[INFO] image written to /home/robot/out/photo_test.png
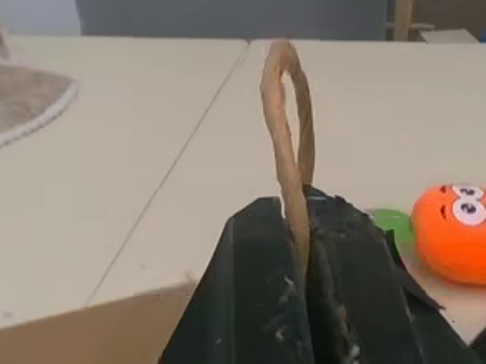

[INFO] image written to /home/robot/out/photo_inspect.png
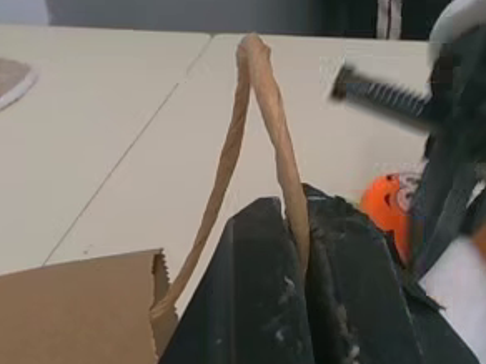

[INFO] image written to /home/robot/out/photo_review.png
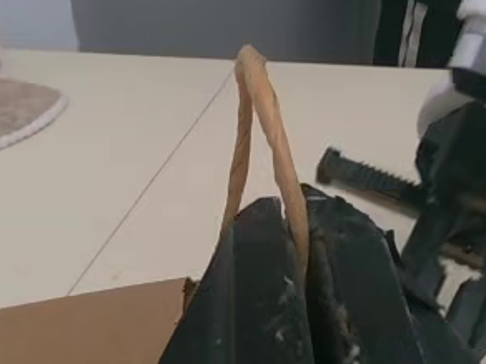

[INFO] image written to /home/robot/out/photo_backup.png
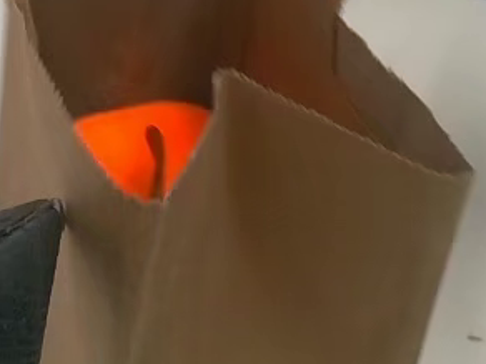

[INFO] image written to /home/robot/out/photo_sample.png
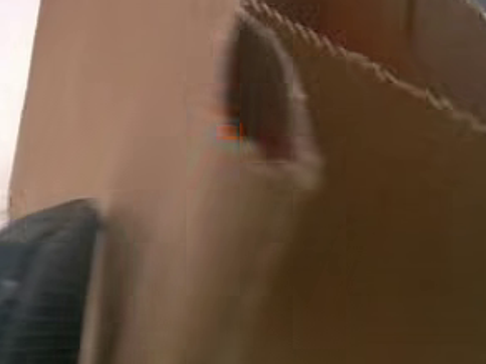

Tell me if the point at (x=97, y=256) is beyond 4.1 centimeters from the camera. Yes
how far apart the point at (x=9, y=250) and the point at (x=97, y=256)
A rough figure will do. Roughly 2 centimeters
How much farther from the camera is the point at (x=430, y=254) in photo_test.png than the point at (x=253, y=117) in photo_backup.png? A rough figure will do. 31 centimeters
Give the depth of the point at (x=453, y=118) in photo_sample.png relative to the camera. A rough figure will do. Roughly 6 centimeters
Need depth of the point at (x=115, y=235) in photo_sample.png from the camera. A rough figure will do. Roughly 10 centimeters
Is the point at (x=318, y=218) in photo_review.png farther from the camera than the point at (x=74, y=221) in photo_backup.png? No
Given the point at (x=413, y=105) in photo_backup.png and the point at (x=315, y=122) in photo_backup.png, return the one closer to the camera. The point at (x=315, y=122) in photo_backup.png
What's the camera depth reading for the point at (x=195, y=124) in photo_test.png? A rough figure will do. Roughly 64 centimeters
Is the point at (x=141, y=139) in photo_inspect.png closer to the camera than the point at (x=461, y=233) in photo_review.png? No
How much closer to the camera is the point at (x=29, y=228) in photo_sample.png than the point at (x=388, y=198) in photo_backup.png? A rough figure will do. 3 centimeters
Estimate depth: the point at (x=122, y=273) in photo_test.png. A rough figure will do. Roughly 46 centimeters
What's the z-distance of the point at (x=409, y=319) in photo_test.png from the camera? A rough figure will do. Roughly 7 centimeters
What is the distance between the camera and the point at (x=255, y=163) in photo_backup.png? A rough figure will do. Roughly 11 centimeters
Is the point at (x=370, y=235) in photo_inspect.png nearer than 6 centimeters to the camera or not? No
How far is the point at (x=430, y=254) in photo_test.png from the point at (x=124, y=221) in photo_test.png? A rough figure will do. Roughly 23 centimeters
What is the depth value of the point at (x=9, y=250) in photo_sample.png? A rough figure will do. Roughly 8 centimeters
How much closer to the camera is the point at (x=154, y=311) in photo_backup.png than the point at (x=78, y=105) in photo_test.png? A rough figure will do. 61 centimeters
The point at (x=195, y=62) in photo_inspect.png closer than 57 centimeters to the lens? No
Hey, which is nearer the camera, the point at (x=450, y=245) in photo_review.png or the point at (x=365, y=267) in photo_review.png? The point at (x=365, y=267) in photo_review.png
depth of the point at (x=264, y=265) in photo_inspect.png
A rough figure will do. Roughly 7 centimeters
